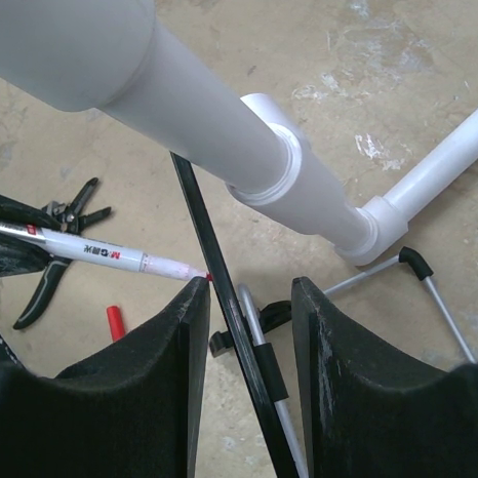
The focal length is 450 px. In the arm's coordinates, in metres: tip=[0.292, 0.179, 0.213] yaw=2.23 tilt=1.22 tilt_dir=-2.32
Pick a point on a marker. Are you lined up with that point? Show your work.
Marker: pixel (101, 252)
Spot straight below the gripper: (249, 316)
Error right in the image ≈ -0.070 m
Error up in the image ≈ 0.034 m
Image right, in the arm's axes = (cos(yaw), sin(yaw)) = (cos(2.23), sin(2.23)) = (-0.612, 0.790)
Image up, in the arm's axes = (-sin(yaw), cos(yaw)) = (-0.790, -0.612)
Move = error right × image right + error up × image up = -0.070 × (-0.612, 0.790) + 0.034 × (-0.790, -0.612) = (0.016, -0.076) m
New position = tip + move = (0.292, 0.179) + (0.016, -0.076) = (0.308, 0.103) m
Distance to move = √(0.016² + (-0.076)²) = 0.078 m
Lined up (within 0.02 m)? 0.078 ≥ 0.02, so no
